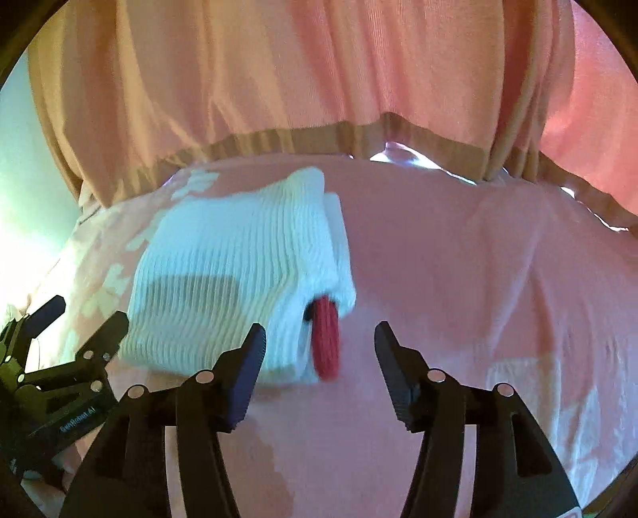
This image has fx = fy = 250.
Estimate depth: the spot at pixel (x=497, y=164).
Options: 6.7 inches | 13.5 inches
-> 13.5 inches
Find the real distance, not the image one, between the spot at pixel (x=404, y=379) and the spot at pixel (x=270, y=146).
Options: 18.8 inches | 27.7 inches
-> 18.8 inches
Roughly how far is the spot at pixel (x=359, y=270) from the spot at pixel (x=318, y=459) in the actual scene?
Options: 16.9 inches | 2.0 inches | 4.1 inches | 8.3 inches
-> 8.3 inches
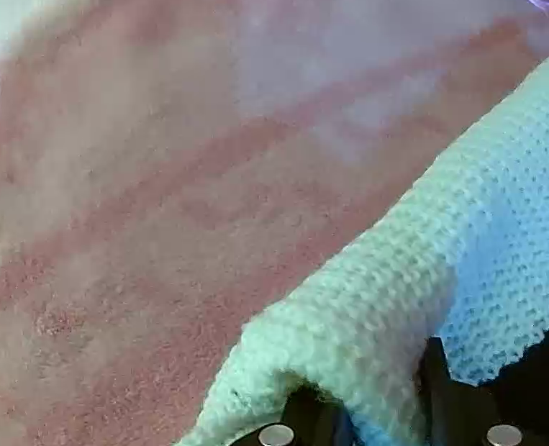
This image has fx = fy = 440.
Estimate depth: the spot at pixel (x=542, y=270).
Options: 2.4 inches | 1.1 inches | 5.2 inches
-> 5.2 inches
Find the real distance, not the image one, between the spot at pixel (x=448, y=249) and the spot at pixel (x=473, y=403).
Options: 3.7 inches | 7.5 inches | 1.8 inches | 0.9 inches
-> 1.8 inches
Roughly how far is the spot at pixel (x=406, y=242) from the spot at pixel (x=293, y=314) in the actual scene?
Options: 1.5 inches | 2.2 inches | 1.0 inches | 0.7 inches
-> 1.5 inches
